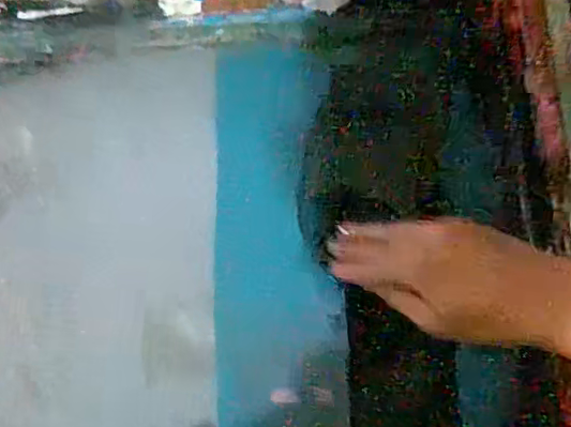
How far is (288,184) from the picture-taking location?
19.93 inches

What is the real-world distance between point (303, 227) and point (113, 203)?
157 mm

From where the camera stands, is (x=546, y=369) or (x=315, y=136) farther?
(x=315, y=136)

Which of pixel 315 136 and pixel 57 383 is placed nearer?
pixel 57 383

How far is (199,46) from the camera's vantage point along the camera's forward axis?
53.6 centimetres

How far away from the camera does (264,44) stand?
21.04 inches

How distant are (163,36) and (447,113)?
0.801ft

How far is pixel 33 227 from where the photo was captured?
0.482 m

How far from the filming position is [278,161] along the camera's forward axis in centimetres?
51.0

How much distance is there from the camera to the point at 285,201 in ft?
1.647

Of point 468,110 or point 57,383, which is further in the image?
point 468,110

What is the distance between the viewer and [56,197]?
19.37 inches

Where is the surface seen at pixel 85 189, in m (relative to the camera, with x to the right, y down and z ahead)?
(-0.167, -0.019, 0.496)

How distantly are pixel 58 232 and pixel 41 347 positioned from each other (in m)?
0.093

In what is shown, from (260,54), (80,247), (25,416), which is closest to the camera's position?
(25,416)

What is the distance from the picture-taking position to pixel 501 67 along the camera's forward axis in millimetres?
499

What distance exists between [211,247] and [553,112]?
0.887ft

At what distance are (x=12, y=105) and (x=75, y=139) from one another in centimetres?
6.4

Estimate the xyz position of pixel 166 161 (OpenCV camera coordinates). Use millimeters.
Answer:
(-100, -43, 506)

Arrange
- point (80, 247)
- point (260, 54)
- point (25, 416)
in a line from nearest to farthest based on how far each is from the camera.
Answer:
point (25, 416), point (80, 247), point (260, 54)

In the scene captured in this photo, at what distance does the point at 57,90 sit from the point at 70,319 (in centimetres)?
19.6

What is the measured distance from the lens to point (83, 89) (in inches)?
20.35

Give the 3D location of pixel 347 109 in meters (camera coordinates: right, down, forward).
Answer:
(0.047, -0.083, 0.518)
